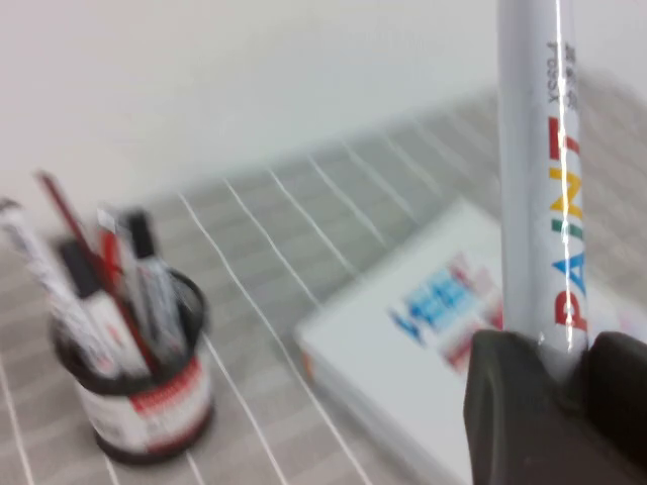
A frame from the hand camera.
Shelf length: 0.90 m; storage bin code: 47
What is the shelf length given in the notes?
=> The shelf length is given as 0.90 m.
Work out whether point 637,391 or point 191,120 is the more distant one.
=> point 191,120
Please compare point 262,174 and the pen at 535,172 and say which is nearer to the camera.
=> pen at 535,172
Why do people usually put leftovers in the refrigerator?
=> The cold slows the growth of bacteria, so the food stays safe to eat for longer.
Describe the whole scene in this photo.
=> A dark gripper holds a white marker with colourful lettering upright in front of the camera. Behind it, a cup of pens and markers and a white box-like object with colourful lettering sit on a grey surface with white stripes. The background is blurry, with a pale wall at the top.
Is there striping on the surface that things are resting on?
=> Yes, the surface has pale stripes across it.
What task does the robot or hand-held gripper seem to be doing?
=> It seems to be picking up or moving a marker, perhaps to or from the cup of pens.
